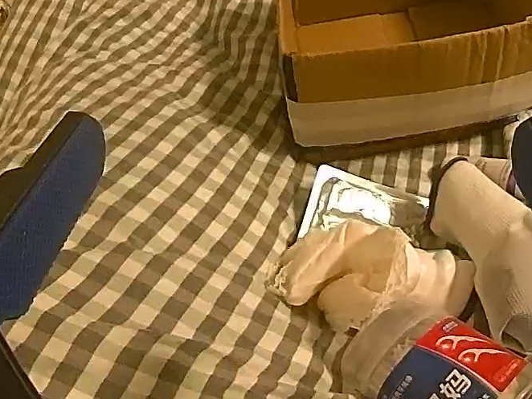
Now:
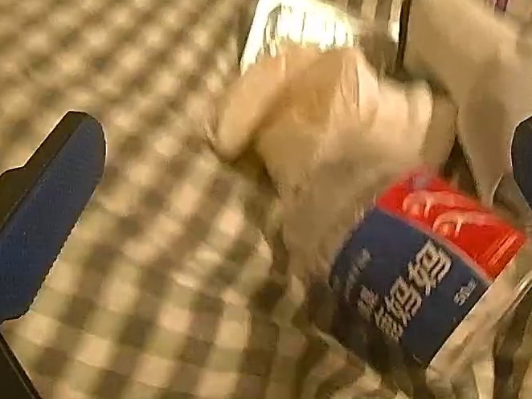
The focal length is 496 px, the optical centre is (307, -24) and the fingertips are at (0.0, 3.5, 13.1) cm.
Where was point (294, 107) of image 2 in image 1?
[354, 274]
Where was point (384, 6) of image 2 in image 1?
[414, 179]
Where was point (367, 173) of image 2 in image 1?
[407, 321]
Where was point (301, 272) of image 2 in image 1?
[354, 391]
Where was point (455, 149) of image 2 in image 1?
[472, 298]
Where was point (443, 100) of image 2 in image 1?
[463, 263]
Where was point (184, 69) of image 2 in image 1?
[254, 235]
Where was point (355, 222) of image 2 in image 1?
[399, 357]
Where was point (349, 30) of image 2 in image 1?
[386, 200]
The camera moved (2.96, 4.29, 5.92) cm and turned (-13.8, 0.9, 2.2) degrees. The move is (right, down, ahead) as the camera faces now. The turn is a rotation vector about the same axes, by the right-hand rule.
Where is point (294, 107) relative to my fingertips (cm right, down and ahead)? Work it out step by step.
Match in image 1: (354, 274)
Lens distortion: too large to triangulate
Depth by eye: about 18.8 cm
Right of the camera = (x - centre x) * depth / focal length = (294 - 307) * 18.8 / 496 = -0.5 cm
Down from the camera = (y - centre y) * depth / focal length = (107 - (-24)) * 18.8 / 496 = 5.0 cm
From the fingertips = (right, down, depth) - fingertips = (-0.5, 5.0, 18.8) - (0.0, 3.5, 13.1) = (-0.5, 1.5, 5.7) cm
Between the fingers? no
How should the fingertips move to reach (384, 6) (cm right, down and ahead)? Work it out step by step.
Match in image 1: (414, 179)
Lens distortion: too large to triangulate
Depth by eye: about 30.9 cm
Right of the camera = (x - centre x) * depth / focal length = (384 - 307) * 30.9 / 496 = 4.8 cm
Down from the camera = (y - centre y) * depth / focal length = (6 - (-24)) * 30.9 / 496 = 1.9 cm
From the fingertips = (right, down, depth) - fingertips = (4.8, 1.9, 30.9) - (0.0, 3.5, 13.1) = (4.8, -1.6, 17.8) cm
Between the fingers? no
